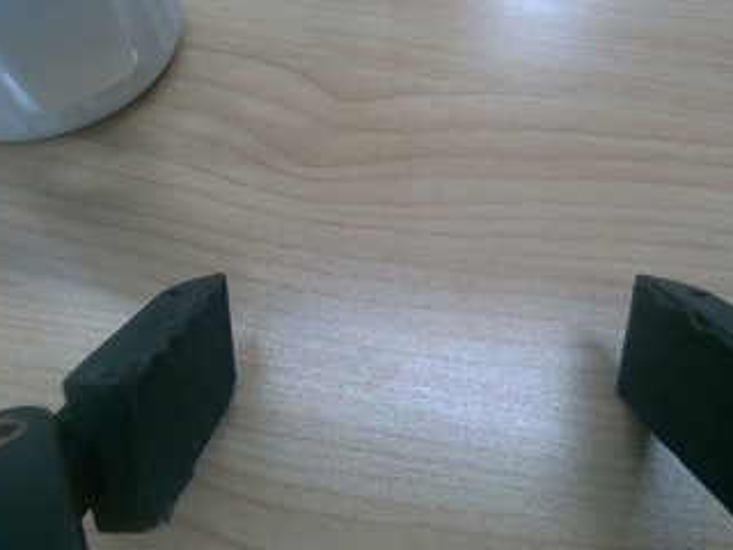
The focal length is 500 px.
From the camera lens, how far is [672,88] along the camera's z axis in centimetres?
14.1

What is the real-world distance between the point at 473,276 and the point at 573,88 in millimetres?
71

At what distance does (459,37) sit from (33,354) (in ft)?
0.468

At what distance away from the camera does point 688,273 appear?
0.113 meters

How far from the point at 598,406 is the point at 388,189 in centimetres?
7.0

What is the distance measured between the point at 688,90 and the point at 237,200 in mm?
131

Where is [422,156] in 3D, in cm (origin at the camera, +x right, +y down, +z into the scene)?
(1.5, -3.1, 13.1)

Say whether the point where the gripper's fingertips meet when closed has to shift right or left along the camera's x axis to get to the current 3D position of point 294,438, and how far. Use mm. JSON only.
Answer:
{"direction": "left", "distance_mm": 27}

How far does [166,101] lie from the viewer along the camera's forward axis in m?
0.144

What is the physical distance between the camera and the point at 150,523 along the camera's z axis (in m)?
0.065

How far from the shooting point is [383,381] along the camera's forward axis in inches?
4.08

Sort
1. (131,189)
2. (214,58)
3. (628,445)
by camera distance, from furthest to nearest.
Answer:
(214,58)
(131,189)
(628,445)

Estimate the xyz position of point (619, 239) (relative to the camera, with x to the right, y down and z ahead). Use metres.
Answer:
(0.061, -0.009, 0.118)

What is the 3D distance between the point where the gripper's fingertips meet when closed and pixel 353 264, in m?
0.019

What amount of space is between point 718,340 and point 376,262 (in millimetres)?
69

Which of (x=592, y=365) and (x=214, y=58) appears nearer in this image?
(x=592, y=365)

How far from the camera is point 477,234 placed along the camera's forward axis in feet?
0.391

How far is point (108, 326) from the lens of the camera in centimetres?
11.2

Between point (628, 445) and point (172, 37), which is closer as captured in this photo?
point (628, 445)

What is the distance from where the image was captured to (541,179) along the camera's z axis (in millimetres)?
127

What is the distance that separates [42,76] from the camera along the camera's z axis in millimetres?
88

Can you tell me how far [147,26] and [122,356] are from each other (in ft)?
0.359

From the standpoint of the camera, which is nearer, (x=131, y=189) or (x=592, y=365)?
(x=592, y=365)

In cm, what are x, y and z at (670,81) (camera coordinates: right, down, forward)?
(8.9, -5.7, 14.2)

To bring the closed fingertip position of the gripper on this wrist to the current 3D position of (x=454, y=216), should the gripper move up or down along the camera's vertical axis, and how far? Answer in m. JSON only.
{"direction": "up", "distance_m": 0.021}

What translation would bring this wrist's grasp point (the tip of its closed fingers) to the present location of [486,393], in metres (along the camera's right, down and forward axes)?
(0.012, 0.018, -0.010)

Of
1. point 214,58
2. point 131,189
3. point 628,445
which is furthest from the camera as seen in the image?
point 214,58
